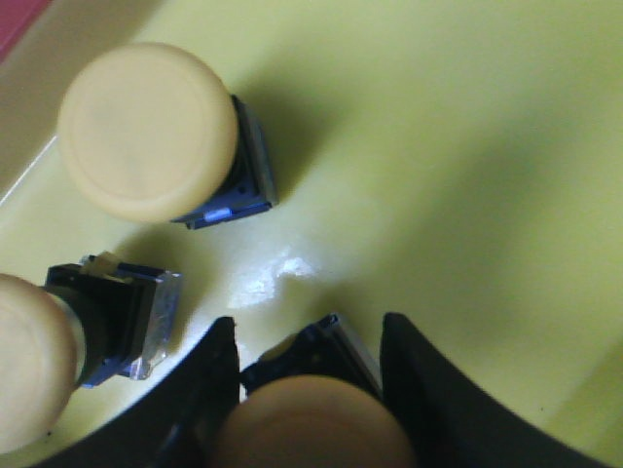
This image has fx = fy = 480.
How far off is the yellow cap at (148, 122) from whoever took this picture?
It's about 10.1 centimetres away.
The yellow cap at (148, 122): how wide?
Probably around 3.8 centimetres.
